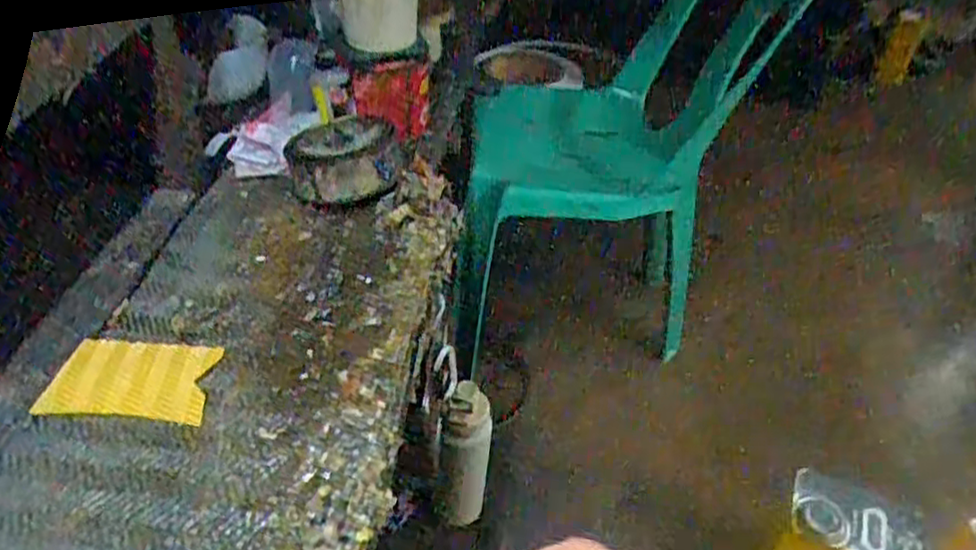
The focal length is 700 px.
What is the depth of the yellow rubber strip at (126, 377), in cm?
48.0
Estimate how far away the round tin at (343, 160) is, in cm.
65.3
